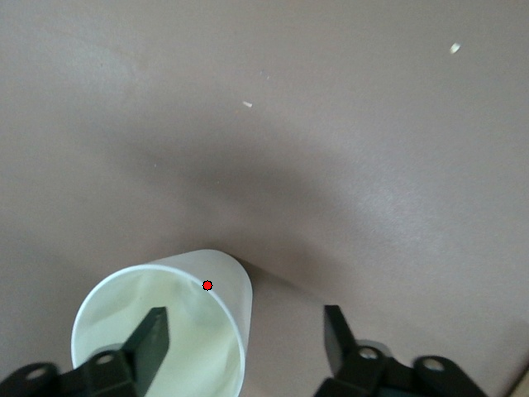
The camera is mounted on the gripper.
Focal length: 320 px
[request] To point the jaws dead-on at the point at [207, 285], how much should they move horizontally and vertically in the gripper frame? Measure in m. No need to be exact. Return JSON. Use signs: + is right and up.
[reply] {"right_m": -0.01, "up_m": 0.03}
